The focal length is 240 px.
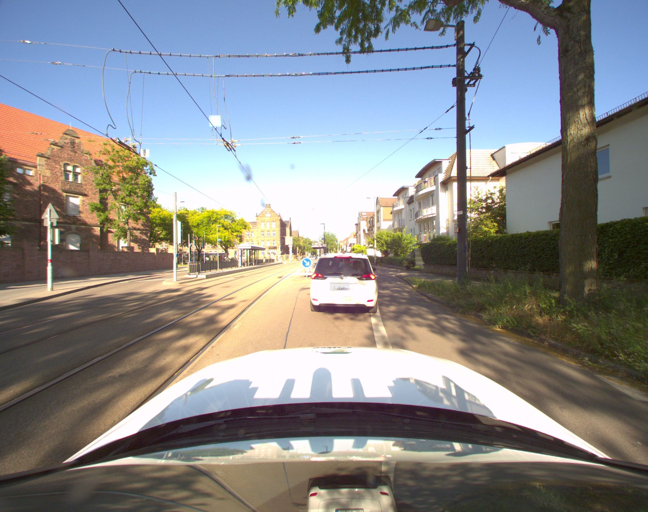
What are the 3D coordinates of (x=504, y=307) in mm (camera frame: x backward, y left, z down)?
(-5341, -3877, 1145)

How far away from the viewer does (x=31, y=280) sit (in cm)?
1548

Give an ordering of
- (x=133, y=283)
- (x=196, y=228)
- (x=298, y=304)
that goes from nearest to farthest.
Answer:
(x=298, y=304) < (x=133, y=283) < (x=196, y=228)

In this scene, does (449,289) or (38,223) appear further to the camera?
(38,223)

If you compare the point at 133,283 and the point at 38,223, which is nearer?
the point at 133,283

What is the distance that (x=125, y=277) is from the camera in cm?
1958

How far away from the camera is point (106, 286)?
14.1 meters

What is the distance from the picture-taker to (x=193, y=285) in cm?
1399

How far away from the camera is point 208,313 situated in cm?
676

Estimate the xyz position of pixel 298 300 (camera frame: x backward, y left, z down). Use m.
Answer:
(-8.32, 1.01, 1.56)

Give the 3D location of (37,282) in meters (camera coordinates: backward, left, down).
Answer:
(-15.19, 18.21, 1.70)

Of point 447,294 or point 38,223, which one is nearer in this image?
point 447,294

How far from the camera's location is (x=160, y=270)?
30.3m

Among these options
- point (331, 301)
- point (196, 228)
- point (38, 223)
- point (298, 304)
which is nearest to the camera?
point (331, 301)

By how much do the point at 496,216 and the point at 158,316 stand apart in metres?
20.8

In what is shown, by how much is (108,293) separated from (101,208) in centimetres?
2718

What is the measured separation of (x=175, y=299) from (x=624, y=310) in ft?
39.0

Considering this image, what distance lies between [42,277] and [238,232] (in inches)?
1646

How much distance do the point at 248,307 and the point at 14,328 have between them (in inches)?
208

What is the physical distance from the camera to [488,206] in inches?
739

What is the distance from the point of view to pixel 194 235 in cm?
5190

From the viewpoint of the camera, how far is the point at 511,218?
16.6 metres

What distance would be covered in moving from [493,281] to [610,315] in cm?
264
